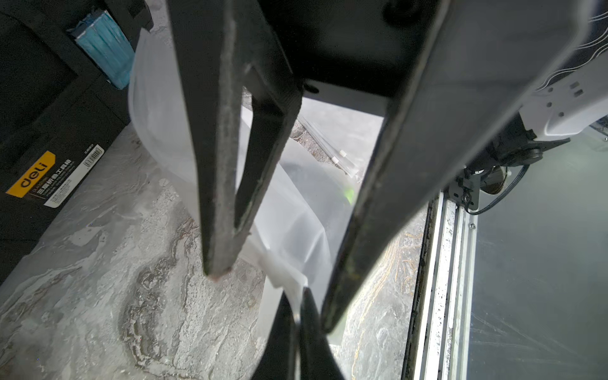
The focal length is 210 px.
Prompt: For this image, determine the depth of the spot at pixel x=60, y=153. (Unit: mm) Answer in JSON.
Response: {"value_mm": 240}

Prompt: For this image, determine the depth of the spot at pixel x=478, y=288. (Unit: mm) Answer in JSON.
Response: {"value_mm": 379}

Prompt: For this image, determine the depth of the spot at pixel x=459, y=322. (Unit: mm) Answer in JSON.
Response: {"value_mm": 354}

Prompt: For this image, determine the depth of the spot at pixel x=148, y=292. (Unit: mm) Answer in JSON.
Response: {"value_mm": 274}

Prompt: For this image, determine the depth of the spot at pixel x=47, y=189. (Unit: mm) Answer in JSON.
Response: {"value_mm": 243}

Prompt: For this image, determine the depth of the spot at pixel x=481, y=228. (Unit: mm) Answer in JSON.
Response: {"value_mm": 415}

